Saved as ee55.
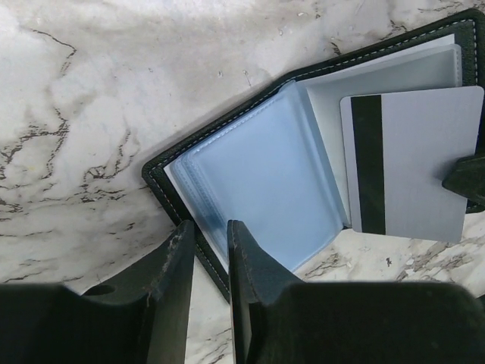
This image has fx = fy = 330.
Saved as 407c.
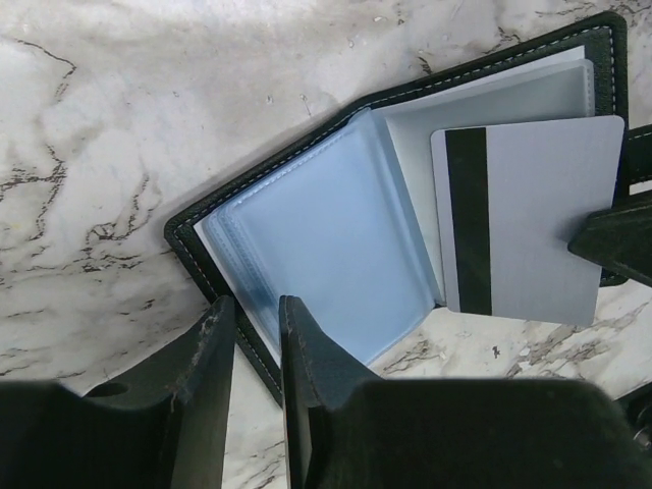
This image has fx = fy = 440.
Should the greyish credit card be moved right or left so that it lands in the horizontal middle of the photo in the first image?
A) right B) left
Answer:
B)
